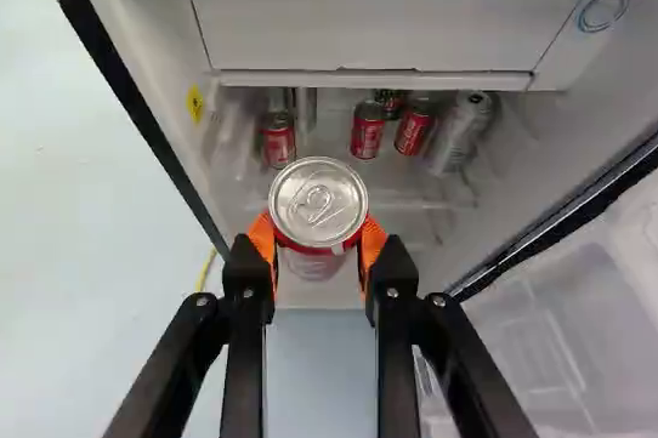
how wide would u say the red can near 368,115 is
No need to be exact. Answer: Probably around 6 centimetres.
How long do you think the red can near 368,115 is? No need to be exact. Answer: It measures roughly 11 centimetres.
At what distance from the camera does the drink near 417,123 appear? No need to be exact. Answer: Depth: 51 centimetres.
